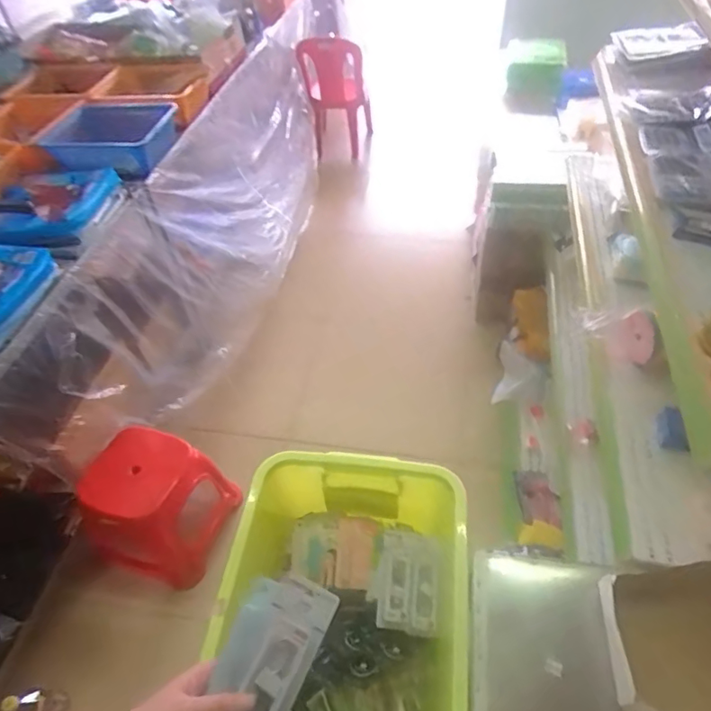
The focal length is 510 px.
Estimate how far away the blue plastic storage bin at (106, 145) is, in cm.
158.7
